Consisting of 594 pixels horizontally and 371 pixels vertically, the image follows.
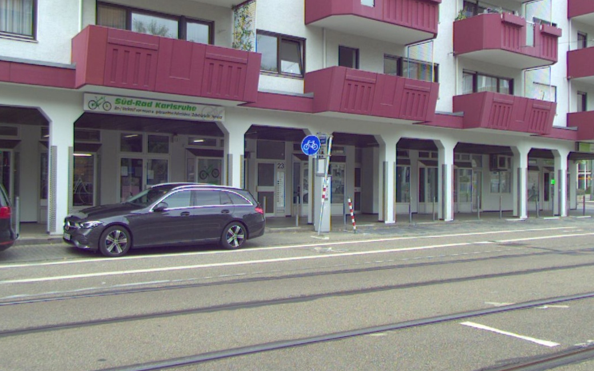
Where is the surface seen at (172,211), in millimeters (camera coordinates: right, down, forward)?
(-2721, 553, 12111)

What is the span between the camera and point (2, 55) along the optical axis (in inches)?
470

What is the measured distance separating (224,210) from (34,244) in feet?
14.0

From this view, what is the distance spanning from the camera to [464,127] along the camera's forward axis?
906 inches

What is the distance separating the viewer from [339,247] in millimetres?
12405

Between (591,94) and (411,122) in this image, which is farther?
(591,94)

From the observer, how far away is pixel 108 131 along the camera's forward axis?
1794 cm

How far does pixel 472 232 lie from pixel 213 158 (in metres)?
8.95

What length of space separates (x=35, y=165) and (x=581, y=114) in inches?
918

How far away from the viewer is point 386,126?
797 inches

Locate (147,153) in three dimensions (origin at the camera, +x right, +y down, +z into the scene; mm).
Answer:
(-5099, -1040, 18792)

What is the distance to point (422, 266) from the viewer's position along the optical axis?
9.91m

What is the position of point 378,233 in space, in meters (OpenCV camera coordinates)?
(2.26, 1.29, 16.15)

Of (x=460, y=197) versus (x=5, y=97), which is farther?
(x=460, y=197)

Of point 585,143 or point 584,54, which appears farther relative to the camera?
point 585,143

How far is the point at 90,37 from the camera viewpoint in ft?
40.2

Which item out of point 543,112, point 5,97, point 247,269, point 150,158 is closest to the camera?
point 247,269

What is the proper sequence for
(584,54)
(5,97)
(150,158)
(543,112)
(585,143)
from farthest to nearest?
(585,143)
(584,54)
(543,112)
(150,158)
(5,97)

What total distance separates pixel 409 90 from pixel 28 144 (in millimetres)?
12248

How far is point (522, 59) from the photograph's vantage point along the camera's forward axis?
79.3 ft

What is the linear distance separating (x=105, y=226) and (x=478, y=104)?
15.1 metres

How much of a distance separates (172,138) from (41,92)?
264 inches

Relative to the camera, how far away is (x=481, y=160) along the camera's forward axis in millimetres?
30404
